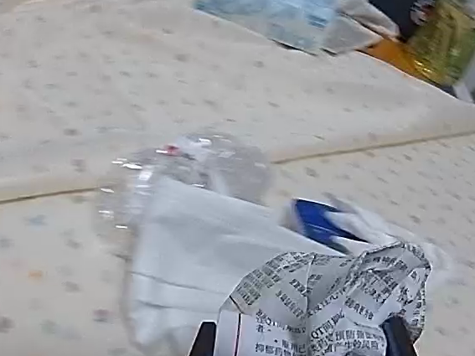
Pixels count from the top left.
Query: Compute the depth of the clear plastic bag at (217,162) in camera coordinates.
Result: 10.7 in.
